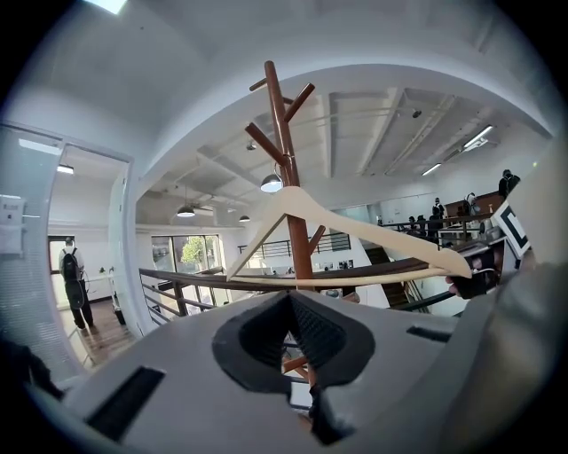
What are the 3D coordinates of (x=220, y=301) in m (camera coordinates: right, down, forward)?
(-3.344, 3.925, 5.985)

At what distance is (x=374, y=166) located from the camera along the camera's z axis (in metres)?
4.832

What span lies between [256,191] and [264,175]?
1.134 m

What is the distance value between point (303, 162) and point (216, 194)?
3.564m

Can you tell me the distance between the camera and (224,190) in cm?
511.5

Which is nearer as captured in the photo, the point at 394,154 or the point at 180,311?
the point at 180,311

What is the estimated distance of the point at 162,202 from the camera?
365.9 cm

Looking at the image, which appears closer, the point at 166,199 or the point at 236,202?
the point at 166,199

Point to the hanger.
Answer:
(354, 231)

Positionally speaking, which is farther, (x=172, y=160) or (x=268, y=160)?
(x=268, y=160)

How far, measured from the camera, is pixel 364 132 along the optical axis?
3.129 metres

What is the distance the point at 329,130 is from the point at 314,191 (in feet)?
10.740

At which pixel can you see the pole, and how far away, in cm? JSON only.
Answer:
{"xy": [285, 176], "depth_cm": 23.4}

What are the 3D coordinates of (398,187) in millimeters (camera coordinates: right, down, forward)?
(5366, -1792, 5087)

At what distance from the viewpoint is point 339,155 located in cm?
428.8

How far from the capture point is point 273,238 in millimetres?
6723

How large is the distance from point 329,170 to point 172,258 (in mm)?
7203

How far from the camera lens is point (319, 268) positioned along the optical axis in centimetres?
601.7

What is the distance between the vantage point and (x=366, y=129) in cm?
301.5
